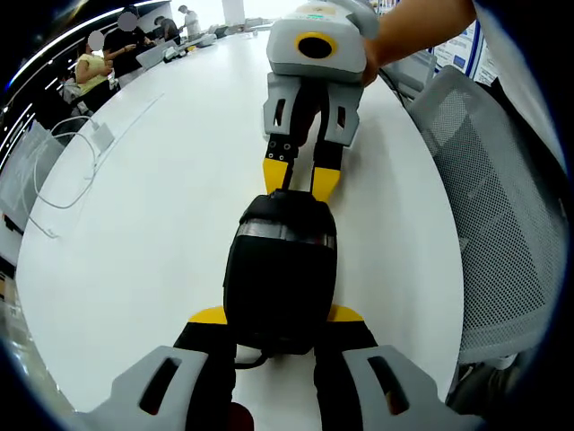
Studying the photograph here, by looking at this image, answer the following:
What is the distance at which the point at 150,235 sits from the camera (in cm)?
16.7

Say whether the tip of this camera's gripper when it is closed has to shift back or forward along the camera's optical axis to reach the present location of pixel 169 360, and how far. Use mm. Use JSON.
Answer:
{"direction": "back", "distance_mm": 68}

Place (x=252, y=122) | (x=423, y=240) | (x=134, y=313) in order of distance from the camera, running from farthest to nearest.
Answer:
1. (x=252, y=122)
2. (x=423, y=240)
3. (x=134, y=313)

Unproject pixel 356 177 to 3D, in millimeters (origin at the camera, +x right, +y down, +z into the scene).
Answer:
(83, -44, 197)

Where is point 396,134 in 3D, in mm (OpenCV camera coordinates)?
(182, -130, 239)

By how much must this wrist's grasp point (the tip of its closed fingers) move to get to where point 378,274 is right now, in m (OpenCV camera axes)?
(0.083, -0.007, 0.032)

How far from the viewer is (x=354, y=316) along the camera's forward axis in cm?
8.2

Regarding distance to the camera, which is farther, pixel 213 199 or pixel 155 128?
pixel 155 128

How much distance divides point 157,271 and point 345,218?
190 mm

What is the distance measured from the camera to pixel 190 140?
0.236m

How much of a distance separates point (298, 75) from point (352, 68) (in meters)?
0.050

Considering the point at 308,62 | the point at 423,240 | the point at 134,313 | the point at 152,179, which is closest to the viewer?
the point at 308,62

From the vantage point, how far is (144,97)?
385 mm

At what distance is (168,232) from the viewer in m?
0.169

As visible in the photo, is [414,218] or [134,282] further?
[414,218]

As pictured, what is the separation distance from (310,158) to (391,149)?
123 mm

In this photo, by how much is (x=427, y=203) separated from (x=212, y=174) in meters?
0.259

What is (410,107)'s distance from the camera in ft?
0.886

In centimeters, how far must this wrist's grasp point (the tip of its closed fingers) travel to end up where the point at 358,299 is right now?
6.6

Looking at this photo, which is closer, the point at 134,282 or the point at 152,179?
the point at 134,282

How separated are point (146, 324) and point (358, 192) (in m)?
0.253

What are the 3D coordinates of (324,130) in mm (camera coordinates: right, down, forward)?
(35, -71, 144)

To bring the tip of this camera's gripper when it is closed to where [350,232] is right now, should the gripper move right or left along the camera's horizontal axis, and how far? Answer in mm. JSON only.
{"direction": "right", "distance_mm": 60}

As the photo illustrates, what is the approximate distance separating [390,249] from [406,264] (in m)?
0.024

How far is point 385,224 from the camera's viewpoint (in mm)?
169

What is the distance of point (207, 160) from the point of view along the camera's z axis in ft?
0.699

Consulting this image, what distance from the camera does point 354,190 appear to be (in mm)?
188
